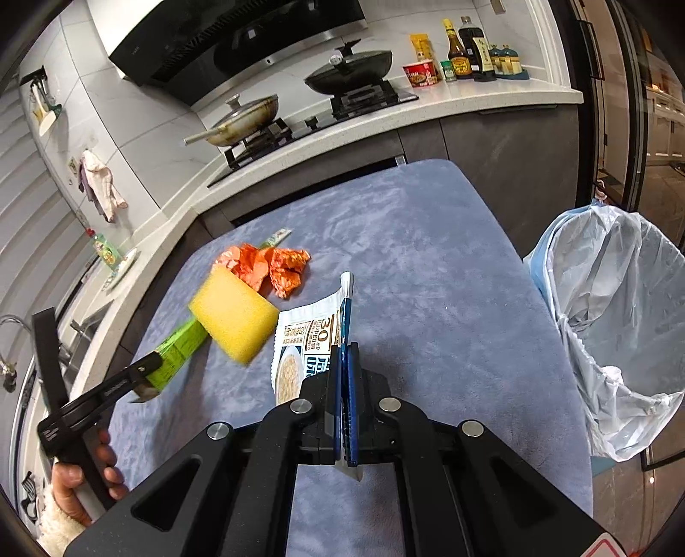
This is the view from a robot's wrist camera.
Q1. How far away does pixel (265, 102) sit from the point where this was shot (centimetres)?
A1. 71.5

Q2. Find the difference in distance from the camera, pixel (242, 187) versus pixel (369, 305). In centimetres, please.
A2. 44.1

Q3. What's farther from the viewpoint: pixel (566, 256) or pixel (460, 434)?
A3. pixel (566, 256)

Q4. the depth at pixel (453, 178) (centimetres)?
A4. 36.4

